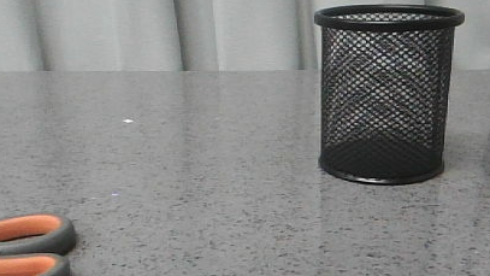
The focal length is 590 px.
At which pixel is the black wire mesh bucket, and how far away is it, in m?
(383, 82), 0.334 m
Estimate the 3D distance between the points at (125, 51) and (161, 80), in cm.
5.0
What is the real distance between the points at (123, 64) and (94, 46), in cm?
5.6
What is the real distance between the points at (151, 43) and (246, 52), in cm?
10.6
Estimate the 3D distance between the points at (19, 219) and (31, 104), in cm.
45.0
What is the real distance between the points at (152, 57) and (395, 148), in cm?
41.3
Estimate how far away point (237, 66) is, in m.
0.677
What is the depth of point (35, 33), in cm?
67.1
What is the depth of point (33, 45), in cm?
67.1
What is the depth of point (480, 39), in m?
0.705
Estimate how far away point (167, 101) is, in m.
0.688
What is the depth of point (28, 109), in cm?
69.4
